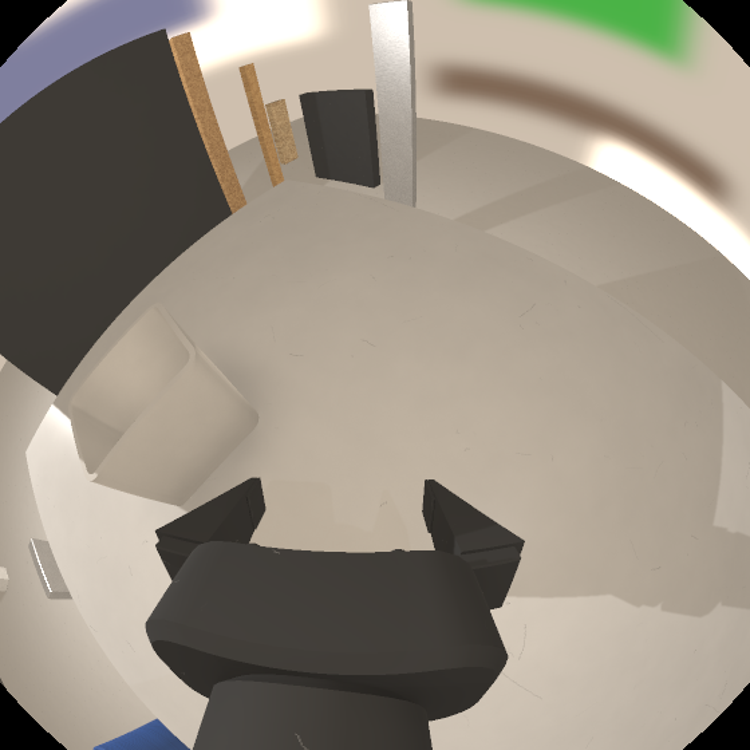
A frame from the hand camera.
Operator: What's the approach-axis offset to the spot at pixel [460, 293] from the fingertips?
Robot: 6 inches from the fingertips.
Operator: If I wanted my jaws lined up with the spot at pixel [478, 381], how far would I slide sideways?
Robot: 4 inches to the right, roughly.
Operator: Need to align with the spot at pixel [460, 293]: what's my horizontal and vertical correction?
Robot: Translate 4 inches to the right and 4 inches up.
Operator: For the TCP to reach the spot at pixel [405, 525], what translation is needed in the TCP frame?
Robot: 1 inch to the right, 2 inches down and 2 inches forward, relative to the hand.
